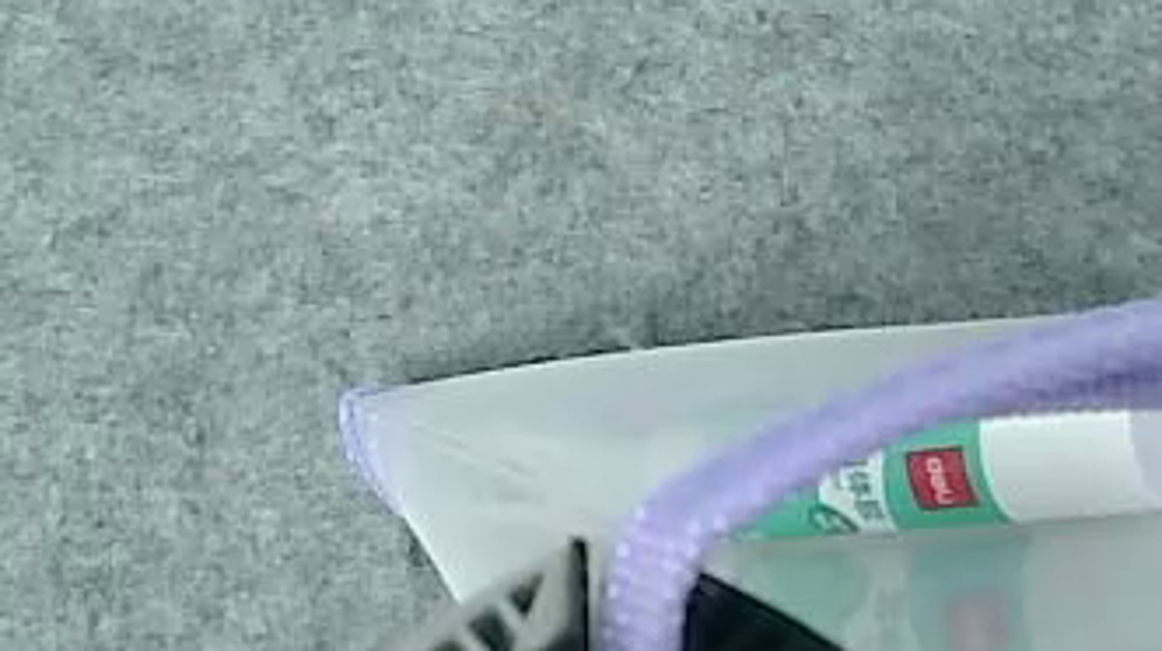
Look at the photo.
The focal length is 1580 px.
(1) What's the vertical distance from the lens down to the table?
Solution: about 316 mm
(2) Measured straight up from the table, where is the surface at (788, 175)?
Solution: about 0 mm
